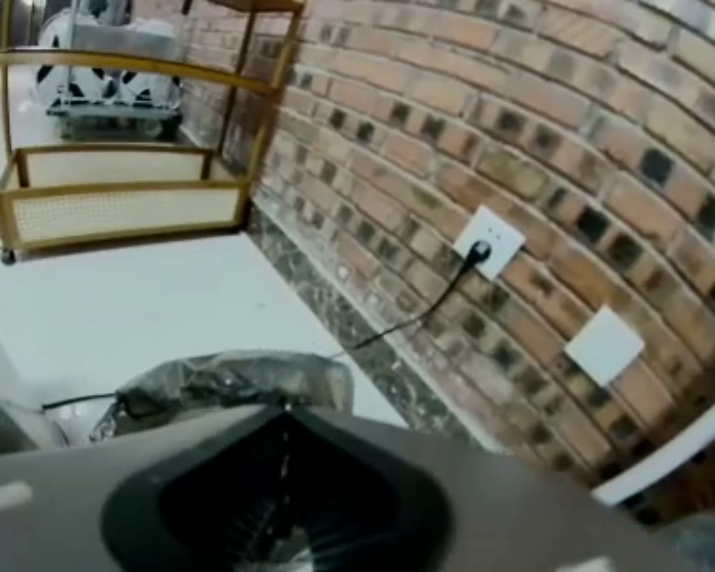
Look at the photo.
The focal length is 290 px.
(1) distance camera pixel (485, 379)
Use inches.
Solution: 20.3 inches
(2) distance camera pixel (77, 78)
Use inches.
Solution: 25.5 inches
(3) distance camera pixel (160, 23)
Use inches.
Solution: 31.6 inches
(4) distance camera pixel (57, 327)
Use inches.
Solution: 14.0 inches
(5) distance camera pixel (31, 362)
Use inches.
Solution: 11.3 inches
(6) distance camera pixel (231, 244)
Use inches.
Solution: 31.6 inches
